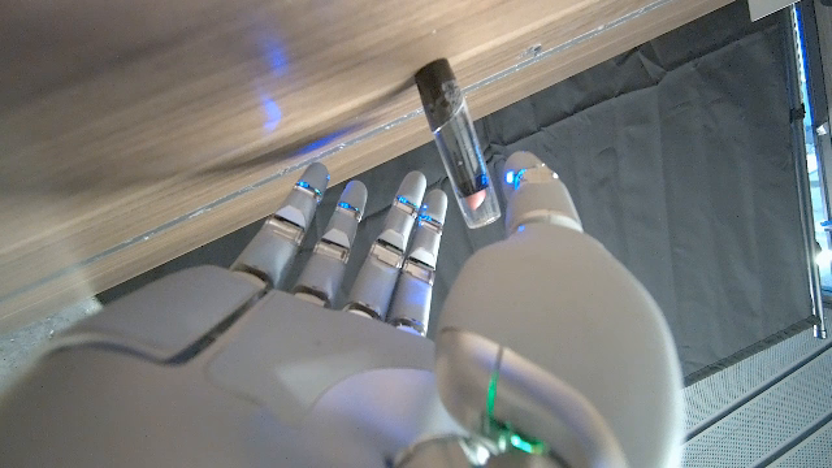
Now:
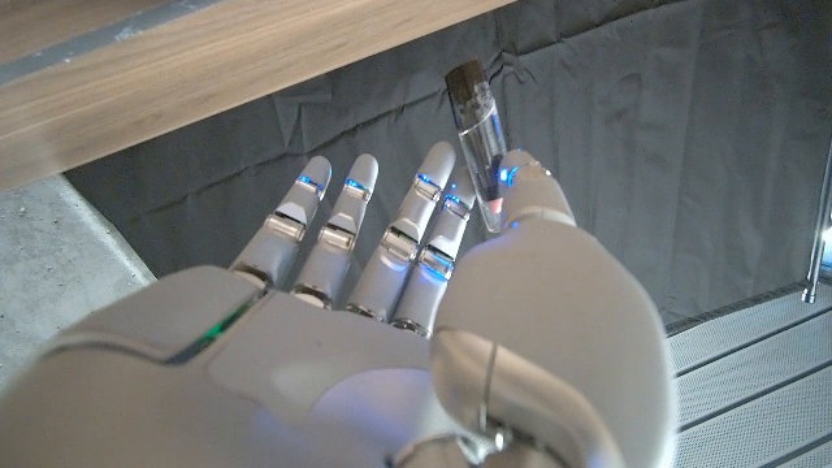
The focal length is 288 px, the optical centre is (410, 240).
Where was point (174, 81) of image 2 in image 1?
[220, 223]
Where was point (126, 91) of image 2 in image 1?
[180, 239]
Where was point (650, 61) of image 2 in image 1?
[621, 138]
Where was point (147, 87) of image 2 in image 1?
[197, 232]
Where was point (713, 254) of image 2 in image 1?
[715, 299]
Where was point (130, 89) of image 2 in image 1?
[184, 237]
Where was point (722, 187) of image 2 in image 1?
[709, 237]
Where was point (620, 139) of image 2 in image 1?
[607, 204]
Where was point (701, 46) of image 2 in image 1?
[662, 121]
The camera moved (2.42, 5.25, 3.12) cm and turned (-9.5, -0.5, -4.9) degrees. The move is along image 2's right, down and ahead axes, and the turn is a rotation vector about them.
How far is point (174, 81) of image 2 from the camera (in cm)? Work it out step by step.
Same point in image 1: (220, 223)
Lens distortion: small, but non-square pixels can throw off triangulation
Depth by eye ≈ 26.7 cm
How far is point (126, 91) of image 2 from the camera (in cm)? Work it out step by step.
Same point in image 1: (180, 239)
Lens distortion: small, but non-square pixels can throw off triangulation
Depth by eye ≈ 25.3 cm
